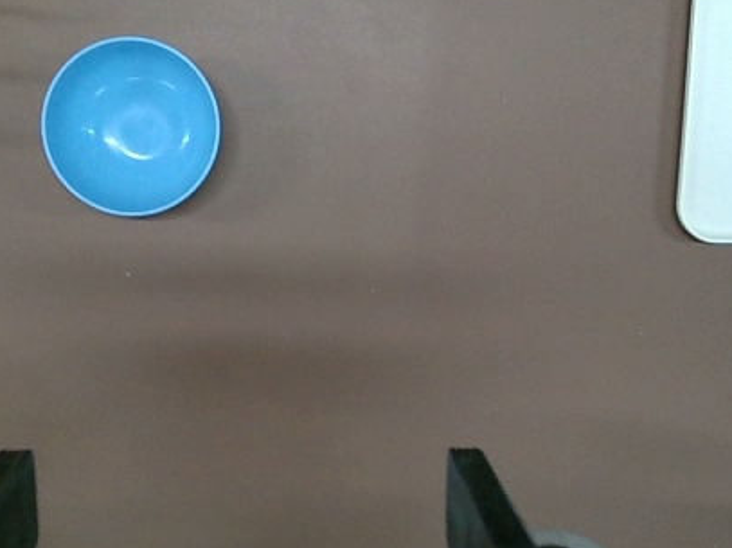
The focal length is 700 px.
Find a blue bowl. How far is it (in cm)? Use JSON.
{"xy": [128, 106], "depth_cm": 55.8}
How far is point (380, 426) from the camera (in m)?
0.602
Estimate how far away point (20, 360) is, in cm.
59.5
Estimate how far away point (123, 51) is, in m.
0.532
